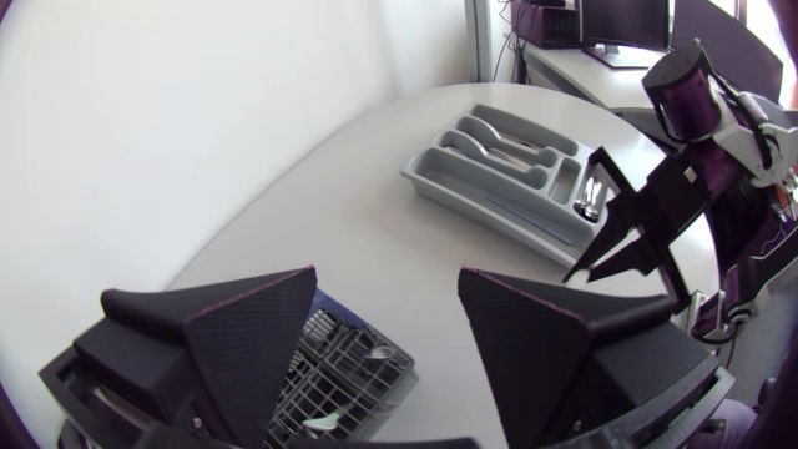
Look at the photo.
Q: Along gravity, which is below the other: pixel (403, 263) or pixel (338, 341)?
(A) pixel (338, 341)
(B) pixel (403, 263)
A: (B) pixel (403, 263)
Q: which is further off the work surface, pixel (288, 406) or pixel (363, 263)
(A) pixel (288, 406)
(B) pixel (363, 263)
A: (A) pixel (288, 406)
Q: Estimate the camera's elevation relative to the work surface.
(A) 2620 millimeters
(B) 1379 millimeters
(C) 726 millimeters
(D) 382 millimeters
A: (D) 382 millimeters
